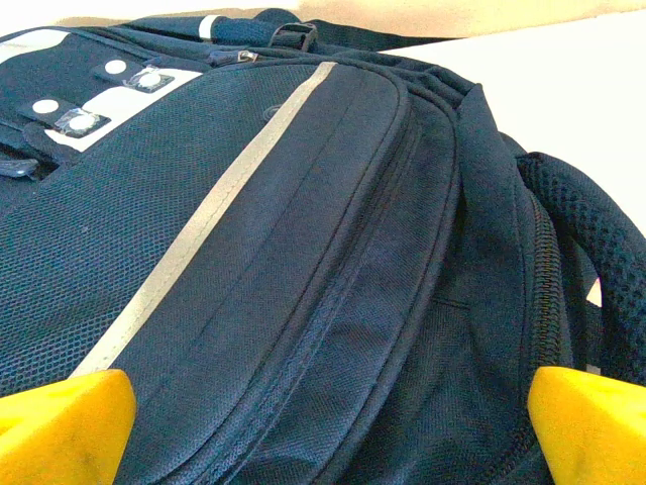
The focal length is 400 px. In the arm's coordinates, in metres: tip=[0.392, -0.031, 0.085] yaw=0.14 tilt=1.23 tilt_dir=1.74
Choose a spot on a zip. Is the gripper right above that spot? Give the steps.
Zip: pixel (546, 293)
Spot straight below the gripper: (339, 433)
Error right in the picture ≈ 0.065 m
Error up in the picture ≈ 0.031 m
Picture right, in the arm's axes = (cos(yaw), sin(yaw)) = (cos(0.14), sin(0.14)) = (0.990, 0.140)
Picture up, in the arm's axes = (-sin(yaw), cos(yaw)) = (-0.140, 0.990)
Move = error right · picture right + error up · picture up = 0.065 · (0.990, 0.140) + 0.031 · (-0.140, 0.990) = (0.060, 0.040) m
Goal = tip + move = (0.392, -0.031) + (0.060, 0.040) = (0.452, 0.009) m
Length of the move = √(0.060² + 0.040²) = 0.072 m
Lined up (within 0.02 m)? 0.072 ≥ 0.02, so no
